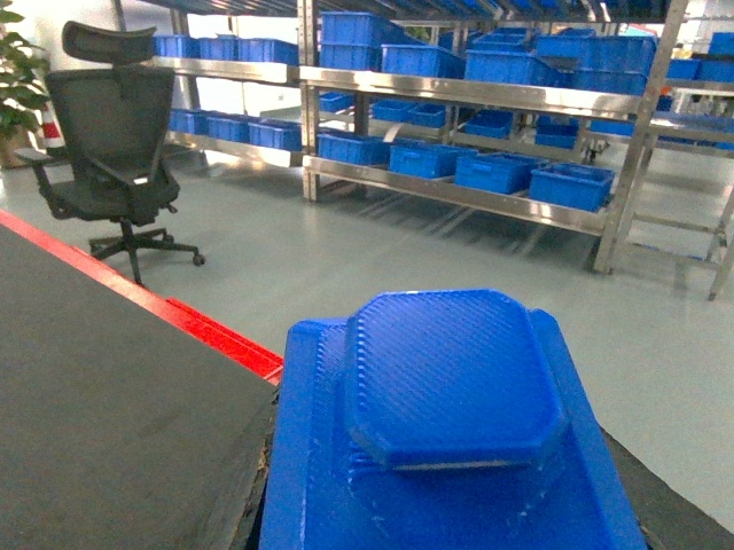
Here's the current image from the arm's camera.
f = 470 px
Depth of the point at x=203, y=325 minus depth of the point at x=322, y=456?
roughly 50 cm
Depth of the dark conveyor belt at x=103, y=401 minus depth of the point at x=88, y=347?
roughly -8 cm
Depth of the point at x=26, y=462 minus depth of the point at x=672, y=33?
roughly -161 cm
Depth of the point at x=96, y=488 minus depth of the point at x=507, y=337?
roughly 29 cm
